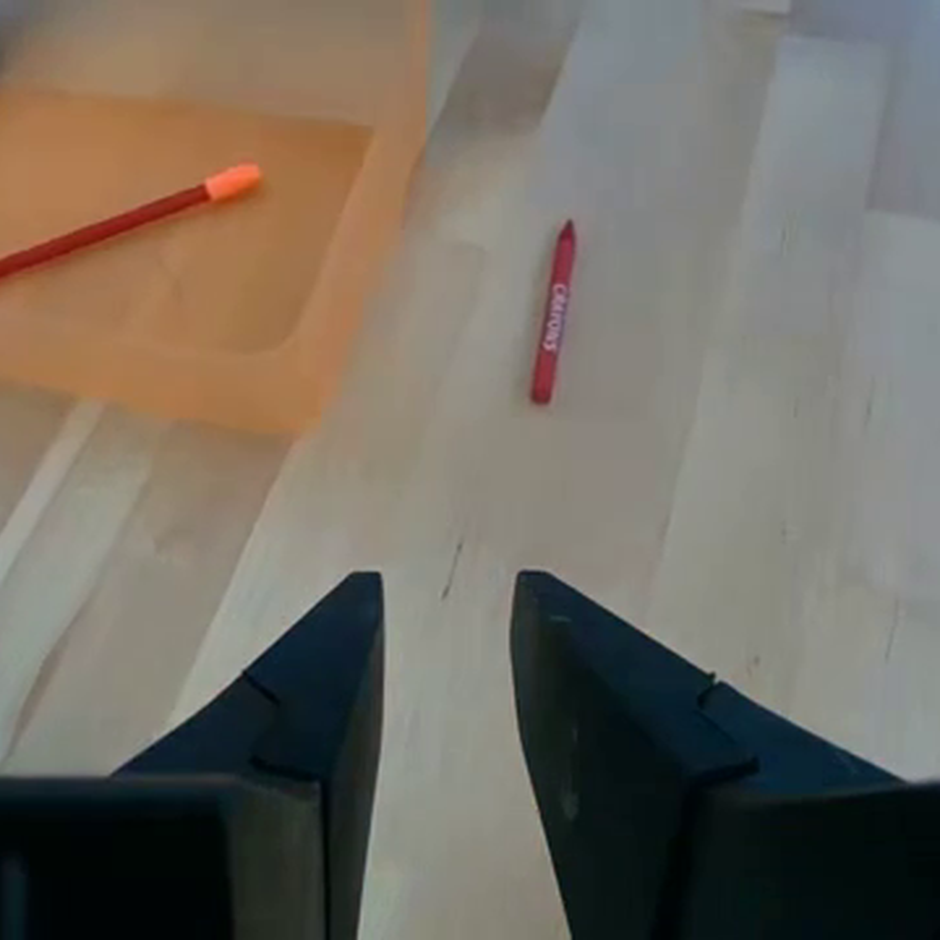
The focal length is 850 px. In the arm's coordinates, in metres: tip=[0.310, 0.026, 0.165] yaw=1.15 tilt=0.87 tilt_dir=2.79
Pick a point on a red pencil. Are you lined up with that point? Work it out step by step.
Red pencil: at (557, 304)
Spot straight below the gripper: (452, 822)
Gap right in the picture: about 0.052 m
Gap up in the picture: about 0.191 m
Picture right, in the arm's axes = (cos(yaw), sin(yaw)) = (cos(1.15), sin(1.15)) = (0.408, 0.913)
Picture up, in the arm's axes = (-sin(yaw), cos(yaw)) = (-0.913, 0.408)
Move = gap right * picture right + gap up * picture up = 0.052 * (0.408, 0.913) + 0.191 * (-0.913, 0.408) = (-0.153, 0.125) m
Goal = tip + move = (0.310, 0.026) + (-0.153, 0.125) = (0.157, 0.151) m
Length of the move = sqrt((-0.153)^2 + 0.125^2) = 0.198 m
Lined up (within 0.02 m)? 0.198 >= 0.02, so no
